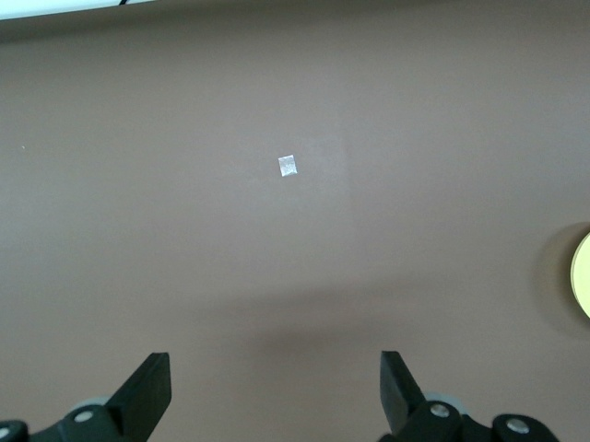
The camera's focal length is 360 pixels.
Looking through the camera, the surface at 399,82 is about fifty-four centimetres away.
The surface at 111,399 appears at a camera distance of eleven centimetres.
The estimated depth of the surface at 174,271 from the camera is fifty-six centimetres.
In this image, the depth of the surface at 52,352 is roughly fifty-seven centimetres.
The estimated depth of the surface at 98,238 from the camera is fifty-six centimetres.
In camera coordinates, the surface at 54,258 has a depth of fifty-seven centimetres.
